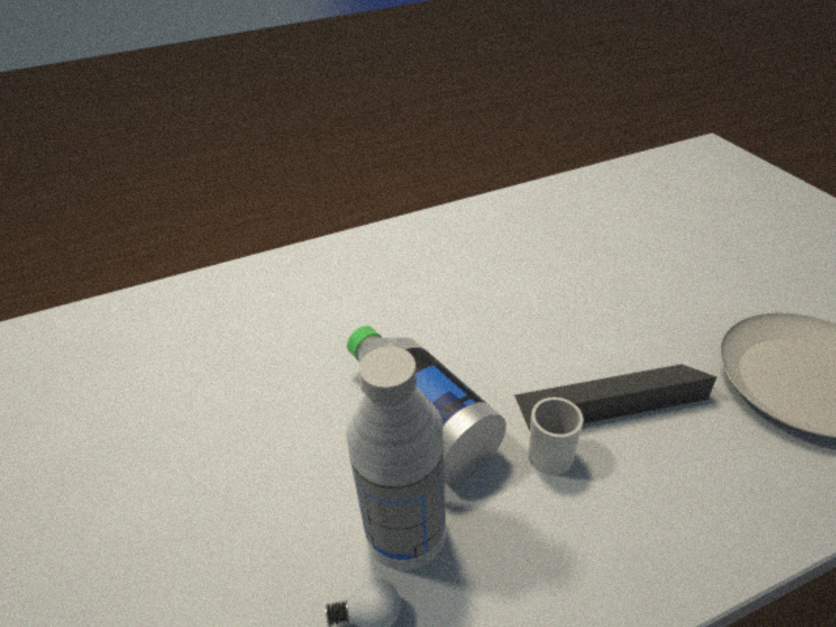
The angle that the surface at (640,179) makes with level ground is 0°.
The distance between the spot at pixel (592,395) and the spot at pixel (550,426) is 1.8 inches.
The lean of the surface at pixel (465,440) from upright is 1°.
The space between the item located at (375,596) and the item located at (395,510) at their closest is 0.6 inches.
